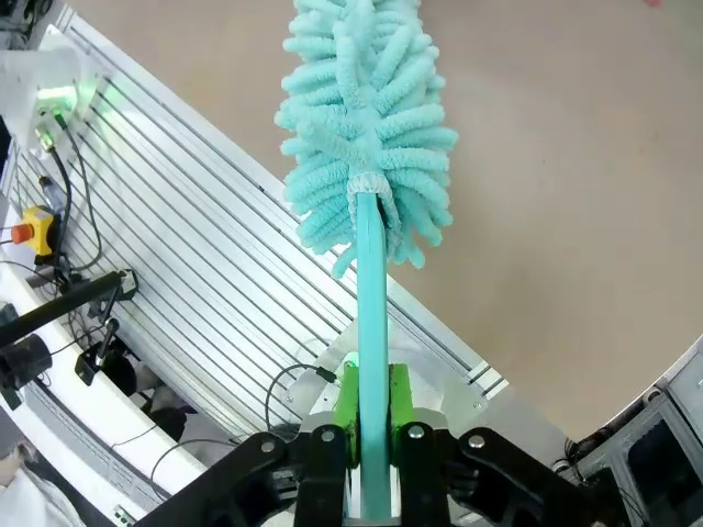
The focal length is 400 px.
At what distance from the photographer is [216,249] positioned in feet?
1.901

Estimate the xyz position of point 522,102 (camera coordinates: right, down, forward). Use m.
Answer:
(0.152, -0.149, 0.305)

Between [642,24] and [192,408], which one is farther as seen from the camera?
[192,408]

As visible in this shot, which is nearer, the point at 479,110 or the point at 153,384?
the point at 479,110

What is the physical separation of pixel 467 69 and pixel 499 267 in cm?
18.4

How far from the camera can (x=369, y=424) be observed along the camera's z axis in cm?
11.3

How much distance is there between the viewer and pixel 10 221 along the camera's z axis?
68.6 centimetres

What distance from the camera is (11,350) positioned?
21.57 inches

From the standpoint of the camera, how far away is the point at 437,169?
12.9cm

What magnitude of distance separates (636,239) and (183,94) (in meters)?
0.487

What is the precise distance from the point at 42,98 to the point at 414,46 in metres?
0.671

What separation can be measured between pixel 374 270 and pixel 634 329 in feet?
1.216

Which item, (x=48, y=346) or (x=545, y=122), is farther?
(x=48, y=346)

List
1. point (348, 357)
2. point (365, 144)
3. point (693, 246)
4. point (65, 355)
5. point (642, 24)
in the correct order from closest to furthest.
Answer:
point (365, 144), point (642, 24), point (693, 246), point (348, 357), point (65, 355)

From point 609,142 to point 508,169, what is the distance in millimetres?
105

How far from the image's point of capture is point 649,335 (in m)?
0.338

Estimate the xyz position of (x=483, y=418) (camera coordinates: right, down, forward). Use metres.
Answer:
(0.207, 0.228, 0.562)

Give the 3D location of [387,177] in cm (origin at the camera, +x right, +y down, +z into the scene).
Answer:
(1.2, -3.1, 12.8)

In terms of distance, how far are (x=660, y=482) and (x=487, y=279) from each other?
1.255 meters

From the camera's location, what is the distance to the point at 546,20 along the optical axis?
274 millimetres

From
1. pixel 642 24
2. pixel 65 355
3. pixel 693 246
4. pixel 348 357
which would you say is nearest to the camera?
pixel 642 24

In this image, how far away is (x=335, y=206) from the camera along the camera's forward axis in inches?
5.31

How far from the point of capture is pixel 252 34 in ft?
1.099
